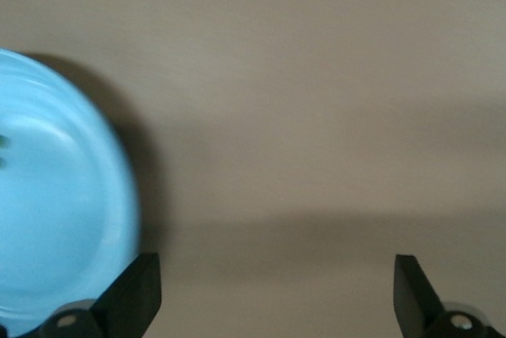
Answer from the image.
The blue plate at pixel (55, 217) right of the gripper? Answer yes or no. No
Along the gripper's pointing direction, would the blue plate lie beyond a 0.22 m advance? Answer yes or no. No
